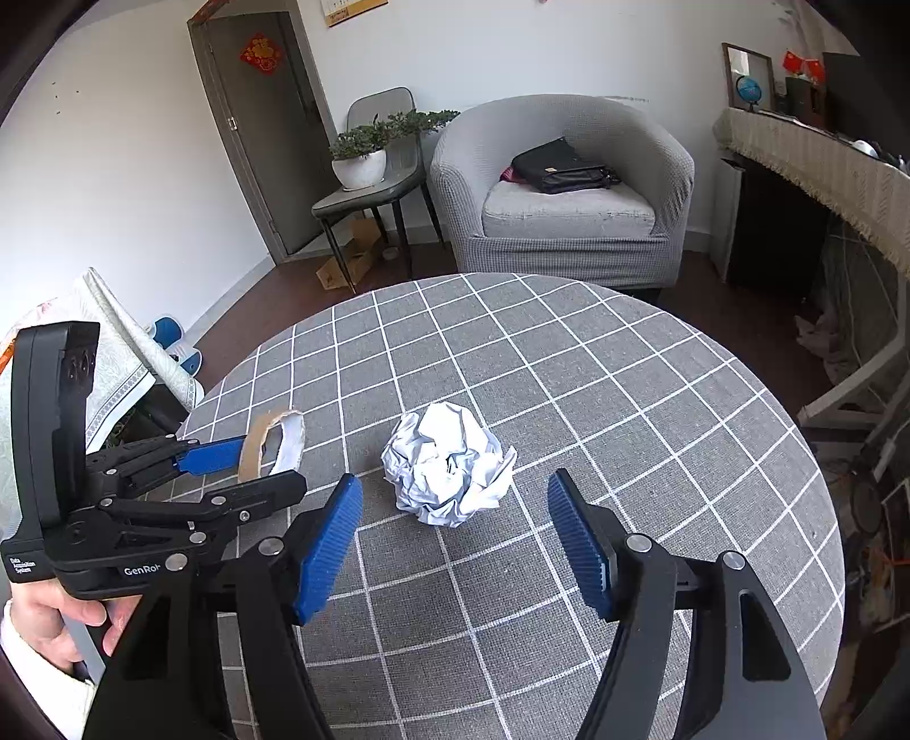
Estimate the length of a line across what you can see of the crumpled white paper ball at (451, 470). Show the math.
Real size ≈ 5.6 cm
Edges: (390, 434), (500, 499)
Size in pixels = √((500 - 390)² + (499 - 434)²) = 128 px
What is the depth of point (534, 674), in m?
0.099
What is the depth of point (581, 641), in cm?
10.4
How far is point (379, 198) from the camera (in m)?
1.090
